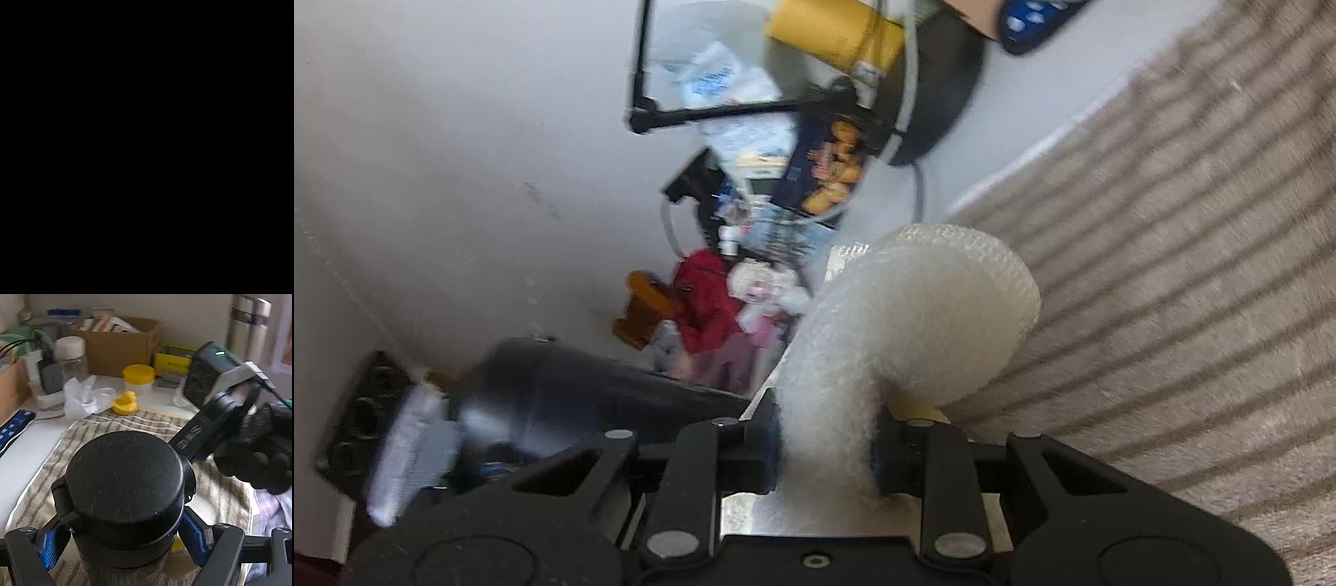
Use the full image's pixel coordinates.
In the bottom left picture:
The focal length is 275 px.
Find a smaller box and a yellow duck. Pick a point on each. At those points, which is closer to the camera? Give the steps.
Smaller box: pixel (123, 347), depth ≈ 57.5 cm
Yellow duck: pixel (125, 402), depth ≈ 50.9 cm
Compare the depths: 50.9 < 57.5
Answer: yellow duck
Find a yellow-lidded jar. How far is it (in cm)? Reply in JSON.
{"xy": [138, 378], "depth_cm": 56.0}
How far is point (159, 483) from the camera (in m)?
0.113
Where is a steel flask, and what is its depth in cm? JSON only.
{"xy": [247, 326], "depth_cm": 44.5}
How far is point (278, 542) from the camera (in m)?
0.080
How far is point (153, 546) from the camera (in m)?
0.113
